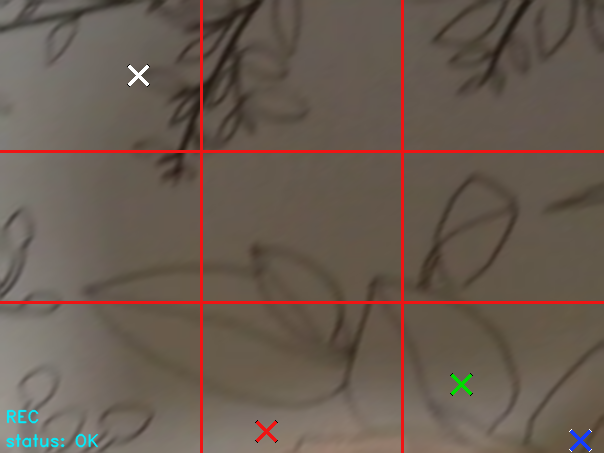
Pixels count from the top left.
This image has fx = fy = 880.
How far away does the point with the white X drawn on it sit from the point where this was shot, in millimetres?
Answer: 74mm
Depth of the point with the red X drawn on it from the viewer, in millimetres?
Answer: 86mm
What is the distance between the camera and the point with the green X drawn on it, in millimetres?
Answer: 80mm
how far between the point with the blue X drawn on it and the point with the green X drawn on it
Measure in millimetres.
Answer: 12mm
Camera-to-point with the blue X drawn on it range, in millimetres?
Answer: 81mm
